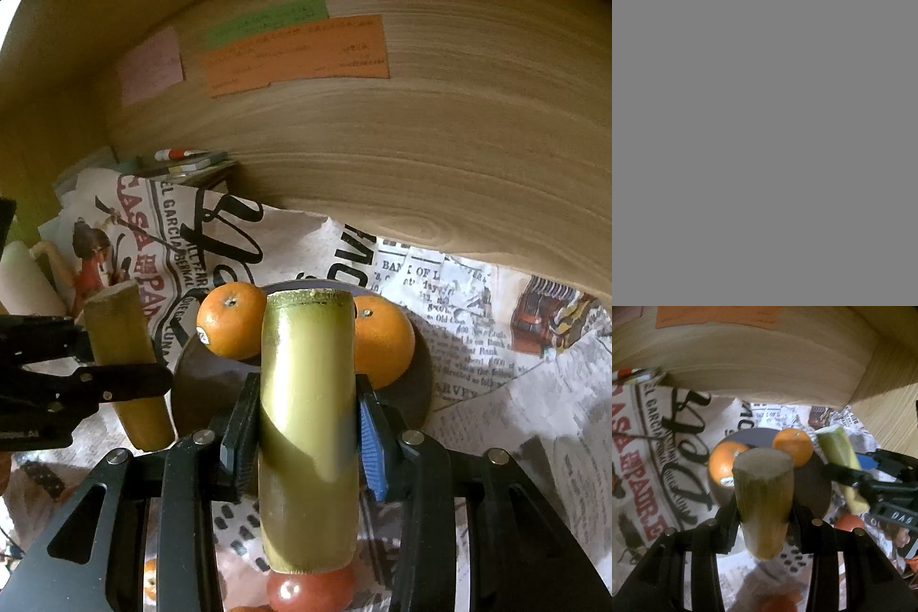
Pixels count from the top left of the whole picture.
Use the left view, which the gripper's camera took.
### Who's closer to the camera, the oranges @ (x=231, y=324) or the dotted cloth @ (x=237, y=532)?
The dotted cloth

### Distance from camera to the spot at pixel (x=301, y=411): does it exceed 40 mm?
Yes

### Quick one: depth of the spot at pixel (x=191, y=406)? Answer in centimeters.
20 cm

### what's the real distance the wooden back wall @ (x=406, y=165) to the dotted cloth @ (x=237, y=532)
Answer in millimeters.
319 mm

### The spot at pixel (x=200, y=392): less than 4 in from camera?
No

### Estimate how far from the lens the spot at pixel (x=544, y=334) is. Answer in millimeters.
219 mm

